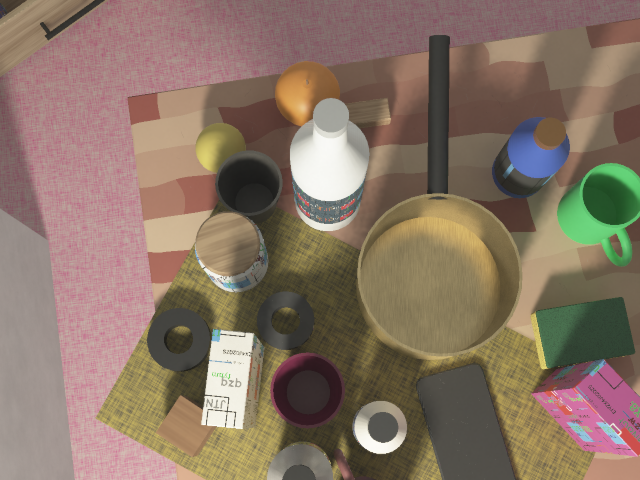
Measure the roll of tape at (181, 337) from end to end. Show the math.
True span ≈ 6.7 cm
Edge pixels: (157, 362), (201, 318)
Span in pixels = sqrt((201 - 157)^2 + (362 - 318)^2) = 62 px
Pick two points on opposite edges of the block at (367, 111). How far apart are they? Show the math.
True span ≈ 2.9 cm
Edge pixels: (366, 101), (370, 126)
Span in pixels = sqrt((370 - 366)^2 + (126 - 101)^2) = 25 px
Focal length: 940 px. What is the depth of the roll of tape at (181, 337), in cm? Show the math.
Depth = focal length * true span / span in pixels = 940 * 6.7 / 62 = 101.6 cm
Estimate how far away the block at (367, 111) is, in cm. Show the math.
Depth = focal length * true span / span in pixels = 940 * 2.9 / 25 = 109.0 cm
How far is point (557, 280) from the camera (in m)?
1.063
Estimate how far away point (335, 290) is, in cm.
106.0
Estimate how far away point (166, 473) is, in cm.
171.2
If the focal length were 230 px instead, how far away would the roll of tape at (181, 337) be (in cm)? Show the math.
Depth = focal length * true span / span in pixels = 230 * 6.7 / 62 = 24.9 cm
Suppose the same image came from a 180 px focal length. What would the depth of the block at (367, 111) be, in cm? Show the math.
Depth = focal length * true span / span in pixels = 180 * 2.9 / 25 = 20.9 cm
